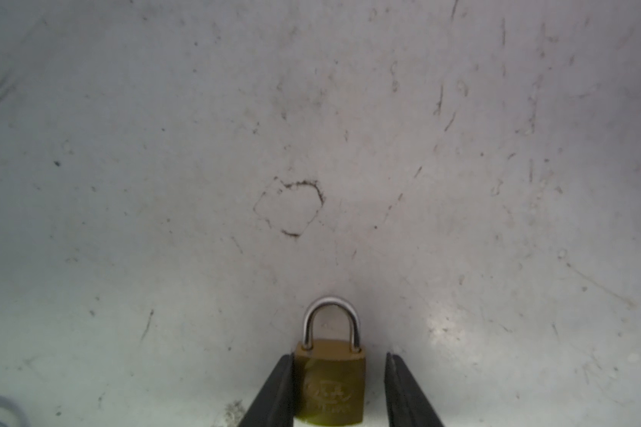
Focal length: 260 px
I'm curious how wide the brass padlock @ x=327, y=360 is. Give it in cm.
2.5 cm
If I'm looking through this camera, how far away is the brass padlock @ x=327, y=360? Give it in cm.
8.8 cm
